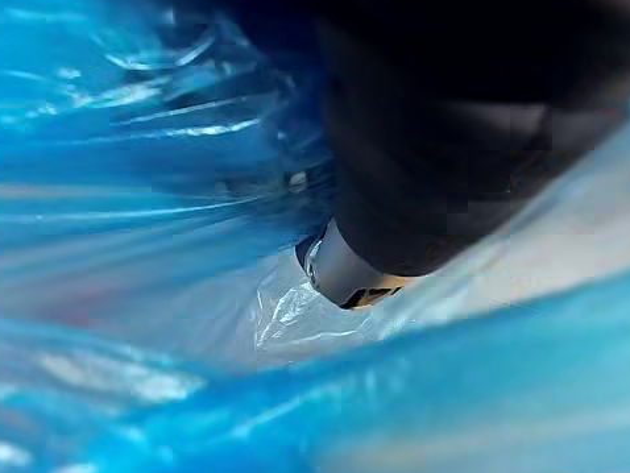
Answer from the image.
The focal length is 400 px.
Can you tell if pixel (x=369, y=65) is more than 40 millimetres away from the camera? Yes
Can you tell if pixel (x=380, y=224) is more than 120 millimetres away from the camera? No
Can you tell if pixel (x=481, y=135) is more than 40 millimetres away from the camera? Yes
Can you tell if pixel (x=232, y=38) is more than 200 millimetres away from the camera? No
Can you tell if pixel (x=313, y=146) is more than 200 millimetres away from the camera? No
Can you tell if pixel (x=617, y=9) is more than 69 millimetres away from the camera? No
